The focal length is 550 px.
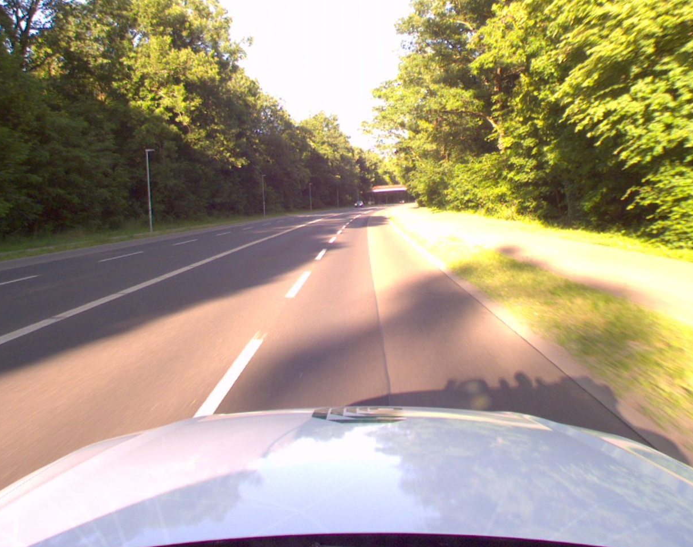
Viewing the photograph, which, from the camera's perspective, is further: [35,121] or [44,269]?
[35,121]

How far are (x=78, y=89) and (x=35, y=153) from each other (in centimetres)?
1680

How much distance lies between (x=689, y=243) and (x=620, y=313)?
7.75 m

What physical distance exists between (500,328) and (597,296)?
187cm

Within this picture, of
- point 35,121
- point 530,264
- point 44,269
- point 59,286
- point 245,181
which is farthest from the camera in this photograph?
point 245,181

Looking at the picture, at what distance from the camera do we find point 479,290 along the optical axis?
9524 mm

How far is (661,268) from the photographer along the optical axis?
36.2 feet

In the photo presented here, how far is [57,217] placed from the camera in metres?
33.5

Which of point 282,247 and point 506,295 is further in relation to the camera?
point 282,247

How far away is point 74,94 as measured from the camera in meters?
40.9

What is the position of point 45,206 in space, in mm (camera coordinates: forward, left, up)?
(29469, 16102, 3572)

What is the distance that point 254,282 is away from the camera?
10903 millimetres

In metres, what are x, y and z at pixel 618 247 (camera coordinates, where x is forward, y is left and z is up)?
(15.20, -7.47, 0.75)

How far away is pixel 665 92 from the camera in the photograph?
42.2 ft

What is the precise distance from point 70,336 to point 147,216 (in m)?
35.1

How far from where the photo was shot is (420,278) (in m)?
11.2

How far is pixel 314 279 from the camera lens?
11099 millimetres

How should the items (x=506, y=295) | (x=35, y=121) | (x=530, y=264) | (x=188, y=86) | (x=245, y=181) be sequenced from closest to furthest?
(x=506, y=295)
(x=530, y=264)
(x=35, y=121)
(x=188, y=86)
(x=245, y=181)

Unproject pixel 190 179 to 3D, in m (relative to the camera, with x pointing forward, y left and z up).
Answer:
(50.83, 14.54, 8.72)

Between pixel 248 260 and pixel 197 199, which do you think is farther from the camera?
pixel 197 199

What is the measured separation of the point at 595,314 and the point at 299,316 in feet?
12.4

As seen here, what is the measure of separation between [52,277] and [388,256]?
8.37m

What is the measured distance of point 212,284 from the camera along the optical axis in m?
10.7
